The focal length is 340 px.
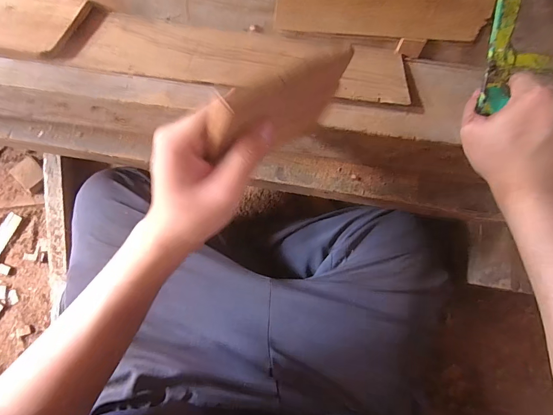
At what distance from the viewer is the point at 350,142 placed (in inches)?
14.96

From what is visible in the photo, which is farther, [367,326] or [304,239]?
[304,239]

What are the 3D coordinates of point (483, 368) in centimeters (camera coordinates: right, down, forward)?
(39.8, 30.9, 66.3)

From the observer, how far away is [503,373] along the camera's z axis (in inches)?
25.44

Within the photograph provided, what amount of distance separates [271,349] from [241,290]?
0.267 feet

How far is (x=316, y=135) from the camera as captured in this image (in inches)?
14.68

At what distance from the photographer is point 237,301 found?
43.6 centimetres

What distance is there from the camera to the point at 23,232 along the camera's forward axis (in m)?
0.666

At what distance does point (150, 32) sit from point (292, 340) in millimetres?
424

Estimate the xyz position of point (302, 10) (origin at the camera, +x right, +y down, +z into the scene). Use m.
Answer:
(0.032, -0.241, 0.409)

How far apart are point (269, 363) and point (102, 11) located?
48.0 cm

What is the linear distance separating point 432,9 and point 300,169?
0.802ft

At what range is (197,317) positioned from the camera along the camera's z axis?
0.422 m

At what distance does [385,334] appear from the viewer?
46.7 cm

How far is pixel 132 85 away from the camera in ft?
1.191

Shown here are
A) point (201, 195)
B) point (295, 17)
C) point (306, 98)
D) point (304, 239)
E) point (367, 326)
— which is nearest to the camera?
point (201, 195)

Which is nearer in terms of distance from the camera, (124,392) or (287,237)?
(124,392)

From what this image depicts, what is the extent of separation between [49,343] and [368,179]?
0.364 m

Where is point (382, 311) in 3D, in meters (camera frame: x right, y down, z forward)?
(0.148, 0.145, 0.478)

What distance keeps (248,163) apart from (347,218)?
1.104ft

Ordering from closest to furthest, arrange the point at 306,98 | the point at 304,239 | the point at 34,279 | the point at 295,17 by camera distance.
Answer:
the point at 306,98
the point at 295,17
the point at 304,239
the point at 34,279

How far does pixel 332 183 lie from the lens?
16.12 inches

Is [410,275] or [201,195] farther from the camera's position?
[410,275]
